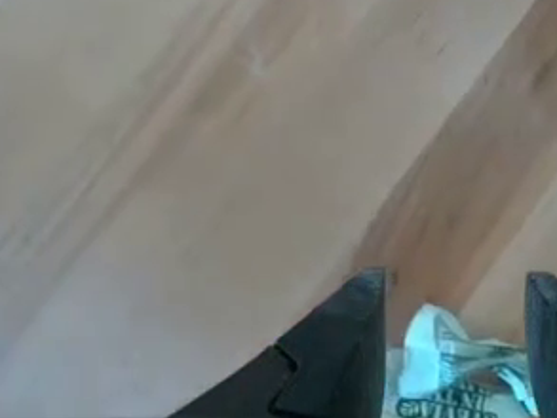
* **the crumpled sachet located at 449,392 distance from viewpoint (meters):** 0.20
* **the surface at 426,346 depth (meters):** 0.20
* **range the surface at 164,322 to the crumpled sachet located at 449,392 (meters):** 0.09
